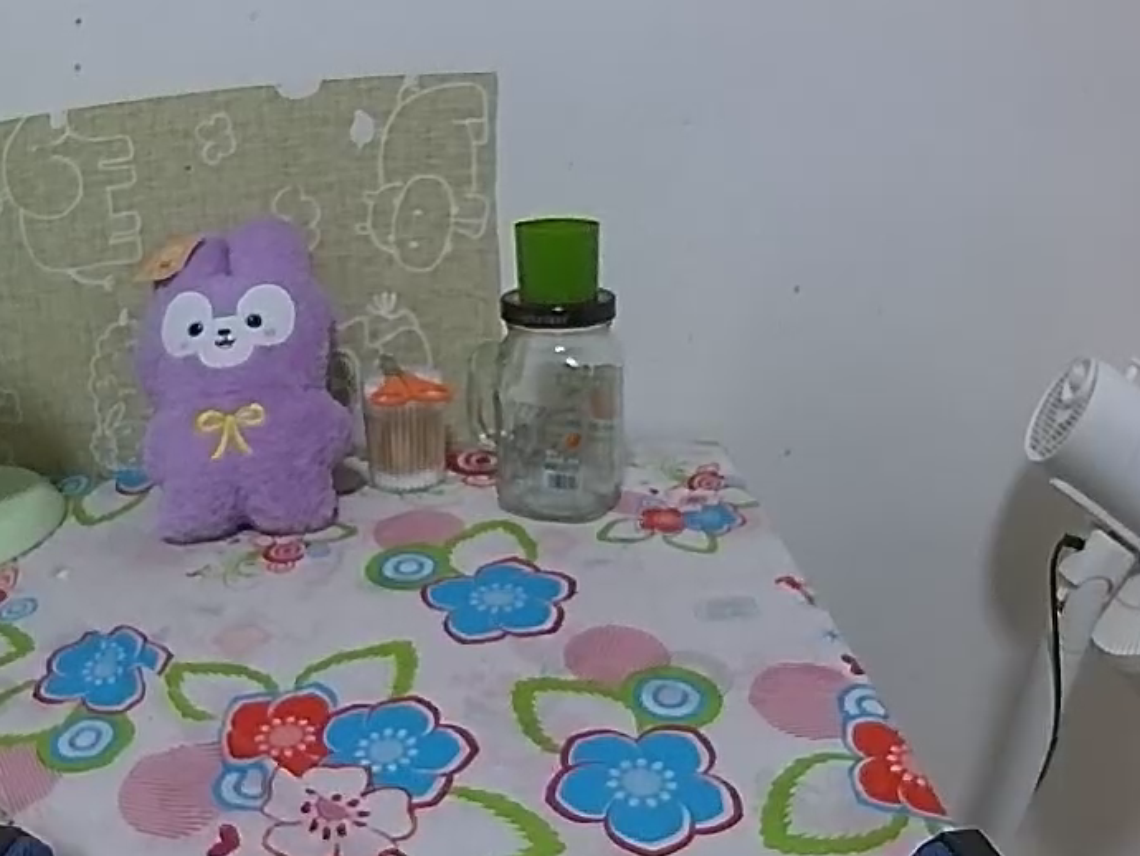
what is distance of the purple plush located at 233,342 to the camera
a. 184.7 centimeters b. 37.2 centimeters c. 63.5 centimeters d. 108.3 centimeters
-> c
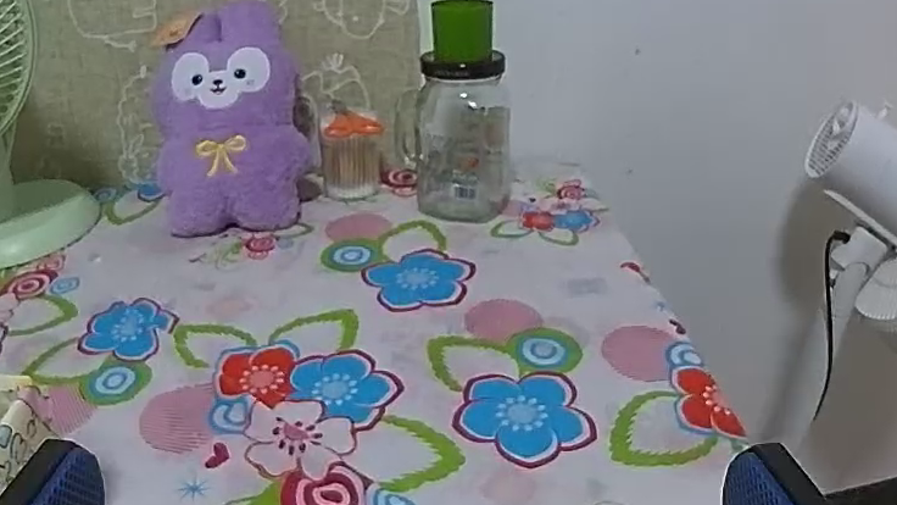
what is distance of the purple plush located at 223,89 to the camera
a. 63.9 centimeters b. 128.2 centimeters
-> a
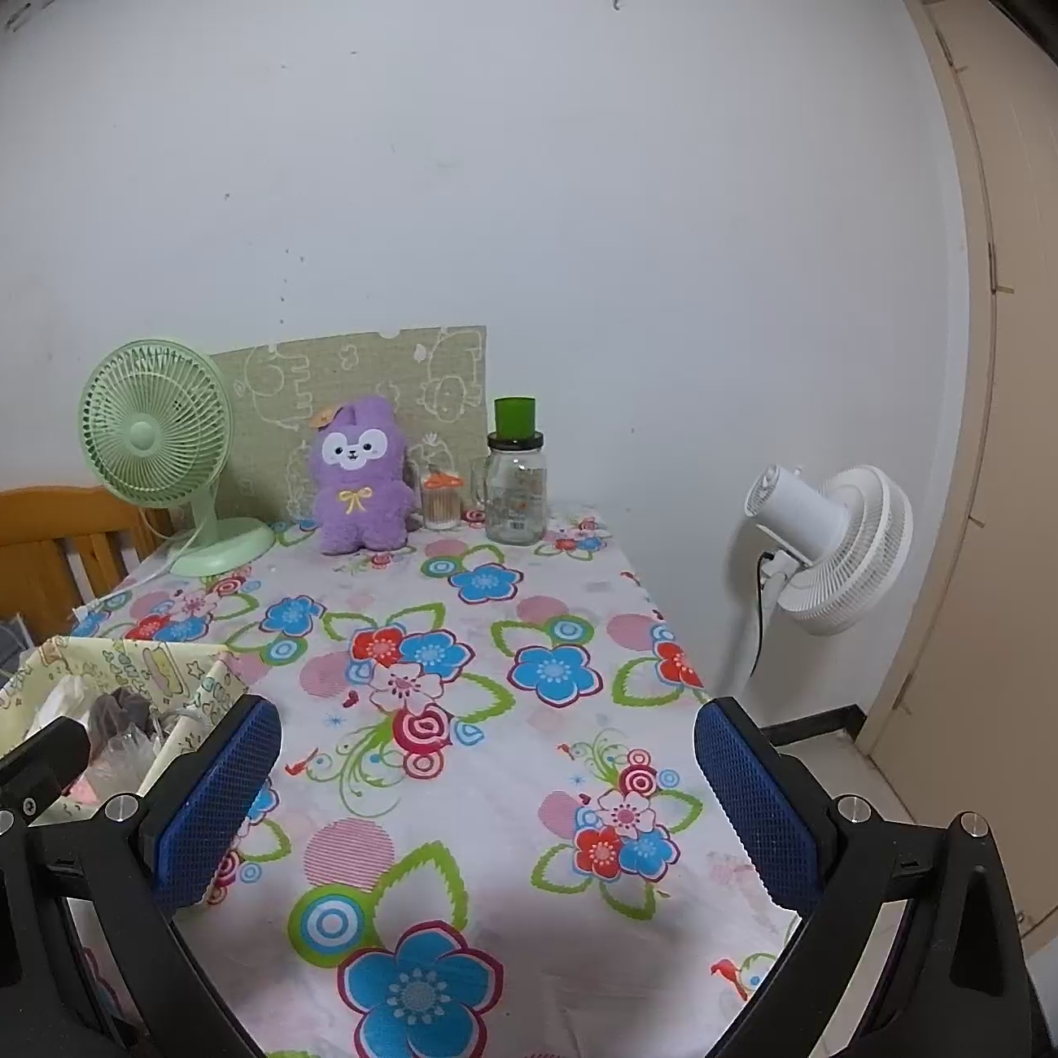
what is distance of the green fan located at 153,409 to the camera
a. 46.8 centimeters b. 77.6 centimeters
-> a
